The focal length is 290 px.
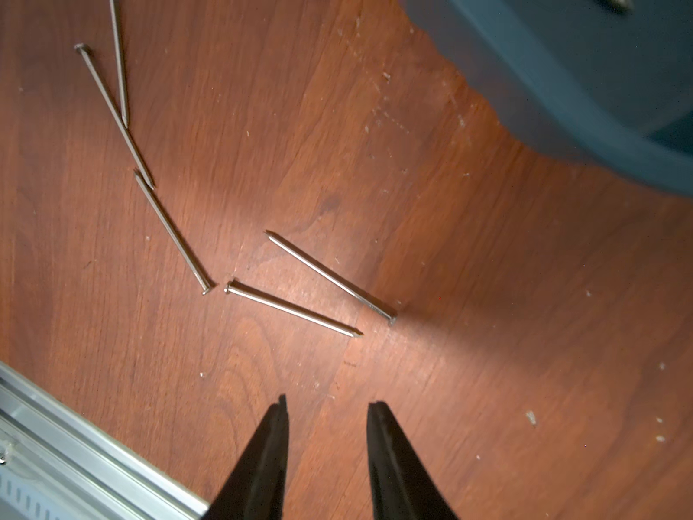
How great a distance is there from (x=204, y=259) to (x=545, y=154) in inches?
6.37

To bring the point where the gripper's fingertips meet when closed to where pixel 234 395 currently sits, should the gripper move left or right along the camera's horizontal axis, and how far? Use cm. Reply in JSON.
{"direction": "left", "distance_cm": 6.2}

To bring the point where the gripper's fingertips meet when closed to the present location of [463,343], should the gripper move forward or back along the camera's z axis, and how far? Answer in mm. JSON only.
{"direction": "forward", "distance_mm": 41}

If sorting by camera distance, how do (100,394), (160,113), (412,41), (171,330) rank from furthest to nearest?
(100,394)
(171,330)
(160,113)
(412,41)

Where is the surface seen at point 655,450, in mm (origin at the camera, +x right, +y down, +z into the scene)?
(130, 75, 132)

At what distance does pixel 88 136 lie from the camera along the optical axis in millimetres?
151

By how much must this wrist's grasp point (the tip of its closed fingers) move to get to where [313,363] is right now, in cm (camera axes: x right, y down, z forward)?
(-1.3, 0.2, 5.9)

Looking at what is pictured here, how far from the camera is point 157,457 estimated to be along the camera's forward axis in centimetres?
19.5

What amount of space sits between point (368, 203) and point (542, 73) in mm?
82

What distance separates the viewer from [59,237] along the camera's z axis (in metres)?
0.169

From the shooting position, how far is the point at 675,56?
0.331ft

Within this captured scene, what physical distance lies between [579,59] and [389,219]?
0.083 metres

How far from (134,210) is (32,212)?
0.078 meters

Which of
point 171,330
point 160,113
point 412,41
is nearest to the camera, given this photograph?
point 412,41

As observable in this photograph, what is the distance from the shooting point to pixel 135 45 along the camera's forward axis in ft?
0.445

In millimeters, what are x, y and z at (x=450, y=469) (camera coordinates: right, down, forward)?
(52, 99, 152)

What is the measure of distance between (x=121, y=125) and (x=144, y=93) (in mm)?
20

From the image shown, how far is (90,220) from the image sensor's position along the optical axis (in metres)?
0.162

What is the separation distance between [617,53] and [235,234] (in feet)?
0.540

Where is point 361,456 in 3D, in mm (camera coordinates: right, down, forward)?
(7, 100, 161)

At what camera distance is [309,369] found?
0.511 ft

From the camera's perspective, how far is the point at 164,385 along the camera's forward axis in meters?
0.179

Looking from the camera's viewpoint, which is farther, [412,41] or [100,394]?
[100,394]

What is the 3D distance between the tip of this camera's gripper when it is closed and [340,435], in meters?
0.077

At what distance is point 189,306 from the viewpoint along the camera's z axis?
162mm

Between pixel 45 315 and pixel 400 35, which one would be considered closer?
pixel 400 35

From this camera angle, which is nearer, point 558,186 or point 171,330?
point 558,186
